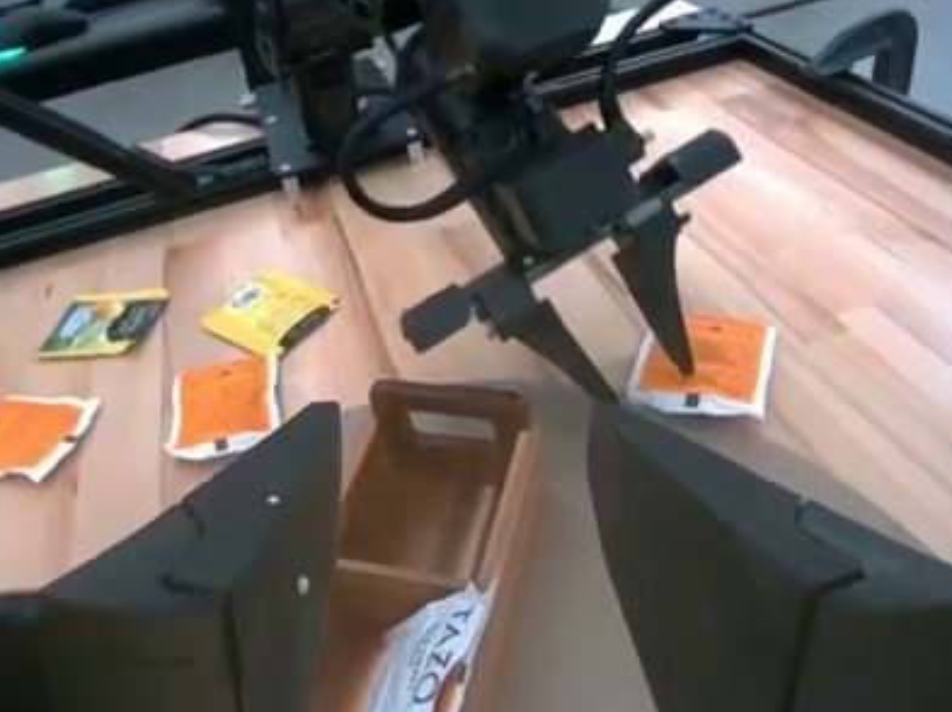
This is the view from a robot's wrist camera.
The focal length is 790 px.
Prompt: In the direction the gripper is pointing, how far off is the wooden tray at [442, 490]? Report lengths in m.
Response: About 0.214 metres

